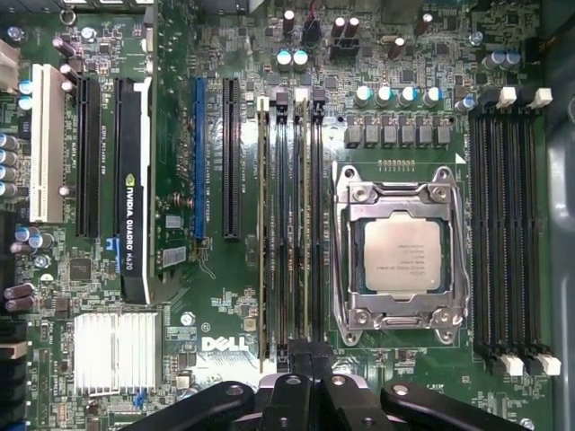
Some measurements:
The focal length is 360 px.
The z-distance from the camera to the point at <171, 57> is 15.2 cm.
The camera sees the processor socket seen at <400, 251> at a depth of 19.9 cm.
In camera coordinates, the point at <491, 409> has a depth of 20.4 cm.
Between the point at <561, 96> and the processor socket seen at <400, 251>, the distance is 13.0 cm.
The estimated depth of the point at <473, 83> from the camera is 21.1 cm.
